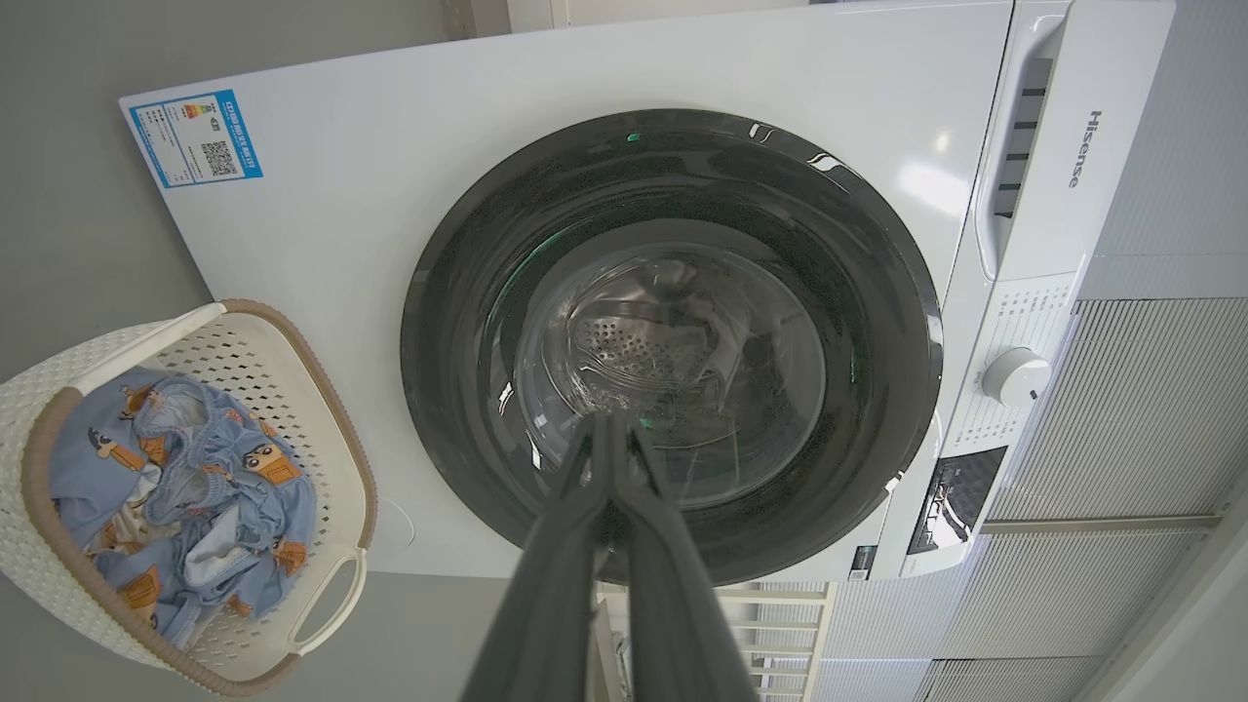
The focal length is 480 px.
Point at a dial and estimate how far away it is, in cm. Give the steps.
Location: (1015, 375)
Opposite edges: (1000, 403), (1032, 351)
Apparent span = √((1032 - 1000)² + (403 - 351)²) = 61 px
Physical span ≈ 5.2 cm
Distance from the camera = focal length × physical span / apparent span = 480 × 5.2 / 61 = 40.9 cm
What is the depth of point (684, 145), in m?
0.323
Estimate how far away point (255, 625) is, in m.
0.408
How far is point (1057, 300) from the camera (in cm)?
39.0
